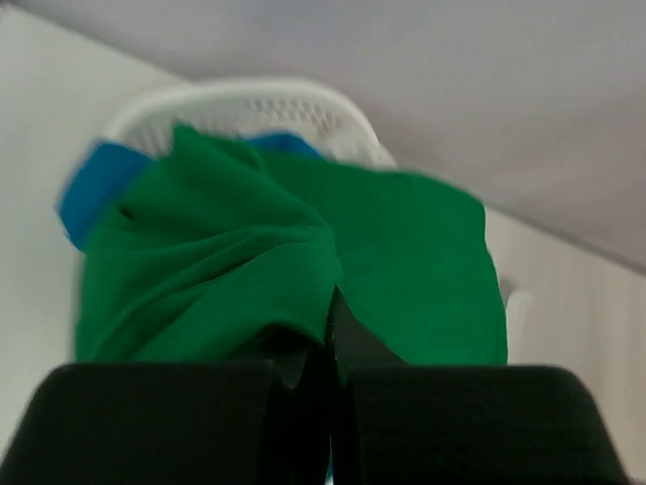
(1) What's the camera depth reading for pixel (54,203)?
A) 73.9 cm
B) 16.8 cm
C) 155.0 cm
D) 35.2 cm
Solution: D
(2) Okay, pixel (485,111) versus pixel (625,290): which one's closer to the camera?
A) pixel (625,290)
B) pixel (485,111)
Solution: B
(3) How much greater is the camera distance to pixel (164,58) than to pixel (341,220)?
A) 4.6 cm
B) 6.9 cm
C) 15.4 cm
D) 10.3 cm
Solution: C
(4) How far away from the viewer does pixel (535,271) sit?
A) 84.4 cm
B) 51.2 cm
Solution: B
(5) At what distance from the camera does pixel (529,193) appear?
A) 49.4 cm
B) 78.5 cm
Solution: A
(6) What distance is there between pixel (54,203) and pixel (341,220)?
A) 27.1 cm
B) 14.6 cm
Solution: A
